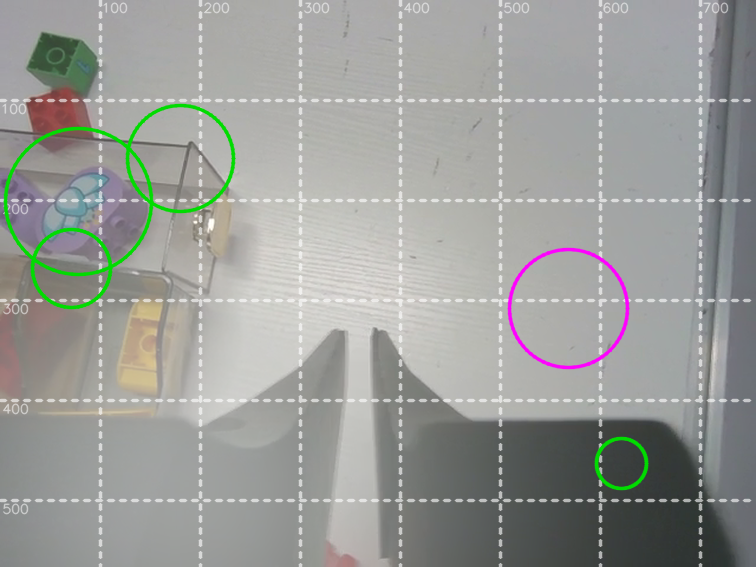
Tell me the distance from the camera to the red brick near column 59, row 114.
I'd say 0.321 m.
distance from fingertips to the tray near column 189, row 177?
About 0.175 m.
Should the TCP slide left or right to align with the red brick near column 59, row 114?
It's left for the red brick near column 59, row 114.
